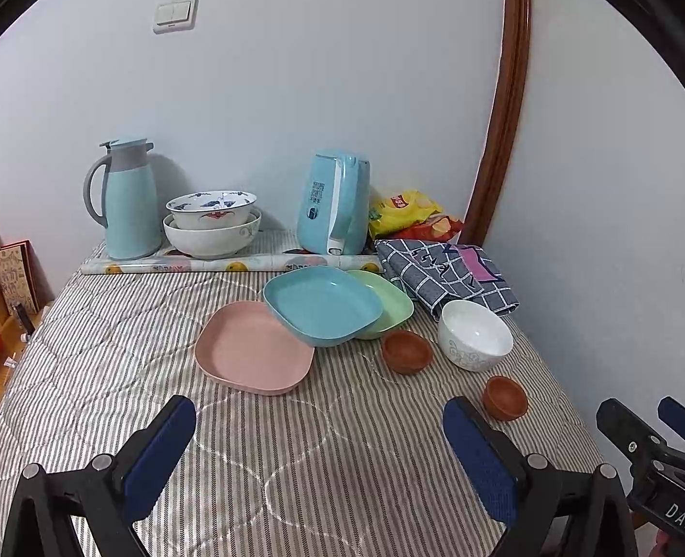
I need to know if the blue plate at x=323, y=304 is closer than 20 centimetres to the camera.
no
For this photo, is the spot at x=406, y=261 or the spot at x=461, y=365 closer to the camera?
the spot at x=461, y=365
What's the z-distance of the spot at x=364, y=93 from the camera? Round it. Say it as you would aloud.
fifty-seven centimetres
For this image, determine the depth of the spot at x=325, y=296. Round it. Say it as you would aloud.
forty-two centimetres
what depth is the spot at x=503, y=285 at
Round it. Say it as you would aloud.
fifty-five centimetres
Need depth of the spot at x=306, y=302 from the camera. Round it. Say it as you would aloud.
forty-one centimetres
At what distance from the camera does the spot at x=407, y=466 appear? Round it. Say it as you would aloud.
twenty-six centimetres
